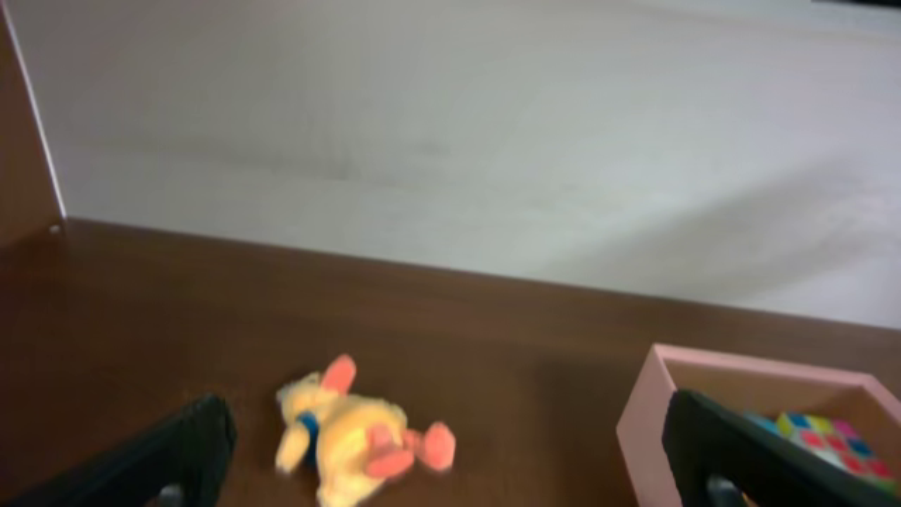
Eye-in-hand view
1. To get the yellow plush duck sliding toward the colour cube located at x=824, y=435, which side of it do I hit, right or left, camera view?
left
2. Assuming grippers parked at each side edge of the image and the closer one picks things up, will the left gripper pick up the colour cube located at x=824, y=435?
no
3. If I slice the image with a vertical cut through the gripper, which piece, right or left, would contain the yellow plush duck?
left
